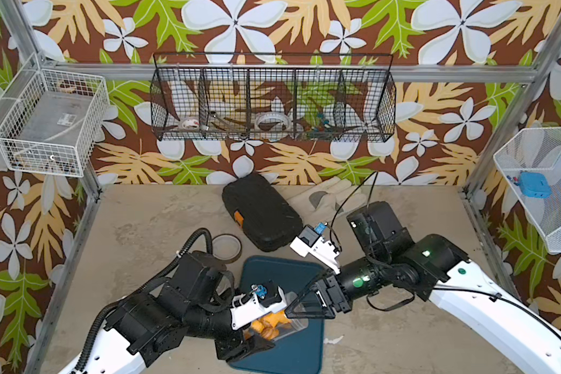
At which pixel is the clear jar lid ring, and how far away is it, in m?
(226, 246), 1.092 m
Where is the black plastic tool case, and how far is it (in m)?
(257, 206), 1.103 m
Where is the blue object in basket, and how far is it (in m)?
(531, 184), 0.877 m
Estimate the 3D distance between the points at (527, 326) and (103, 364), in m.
0.500
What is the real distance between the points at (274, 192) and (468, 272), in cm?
70.3
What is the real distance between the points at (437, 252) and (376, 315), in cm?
47.5
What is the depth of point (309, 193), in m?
1.220
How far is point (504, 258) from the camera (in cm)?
111.7
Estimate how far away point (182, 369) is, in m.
0.880
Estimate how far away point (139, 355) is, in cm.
47.7
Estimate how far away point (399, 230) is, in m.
0.586
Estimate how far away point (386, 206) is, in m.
0.584
